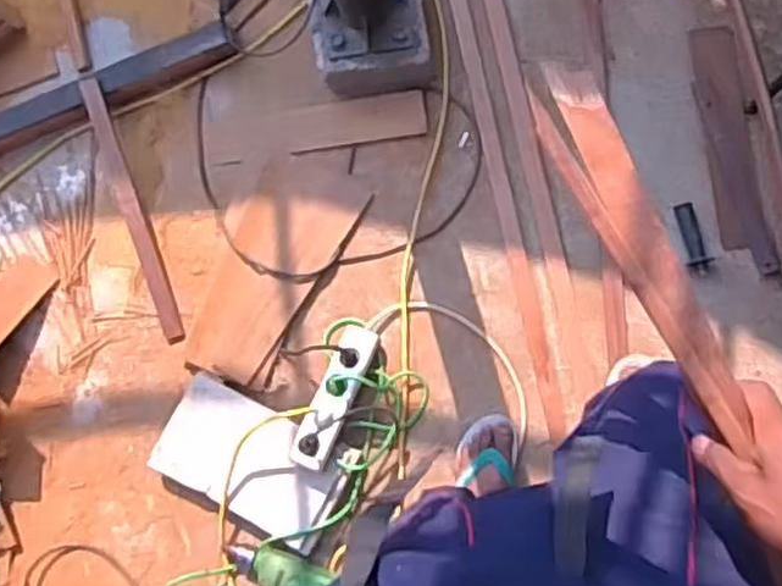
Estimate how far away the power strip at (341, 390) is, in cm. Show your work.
Edges: (367, 326), (303, 468)
Actual size ≈ 25.4 cm
Size in pixels = √((367 - 303)² + (468 - 326)²) = 156 px
Focal length ≈ 830 px
Depth = focal length · actual size / size in pixels = 830 · 25.4 / 156 = 135.1 cm
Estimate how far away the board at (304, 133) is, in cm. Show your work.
Edges: (208, 143), (425, 112)
Actual size ≈ 39.1 cm
Size in pixels = √((425 - 208)² + (143 - 112)²) = 219 px
Depth = focal length · actual size / size in pixels = 830 · 39.1 / 219 = 148.2 cm
